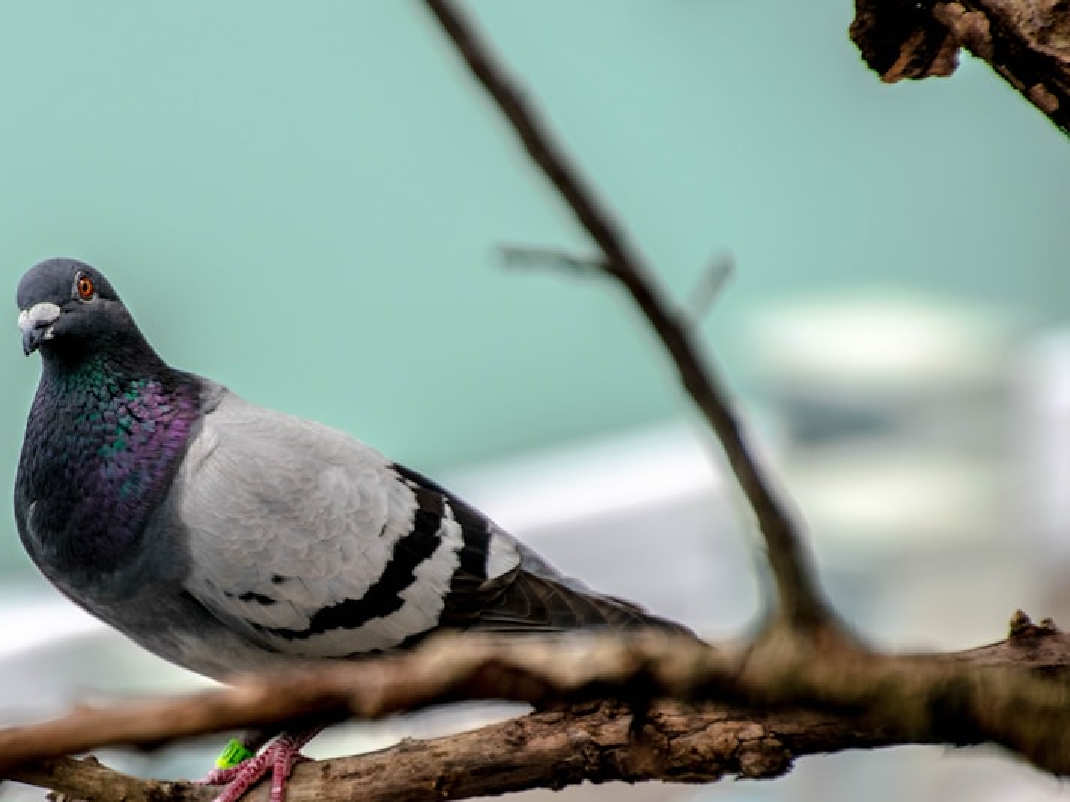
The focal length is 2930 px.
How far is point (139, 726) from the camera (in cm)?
79.2
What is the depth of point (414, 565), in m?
1.175
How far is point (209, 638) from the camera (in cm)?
117.9
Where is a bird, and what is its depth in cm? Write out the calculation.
Position in the image: (249, 524)
Edge pixels: (32, 410), (688, 632)
Size in the image = sqrt((688 - 32)^2 + (632 - 410)^2) = 693 px
True size: about 27.0 cm
Depth = focal length * true size / size in the image = 2930 * 27.0 / 693 = 114.2 cm
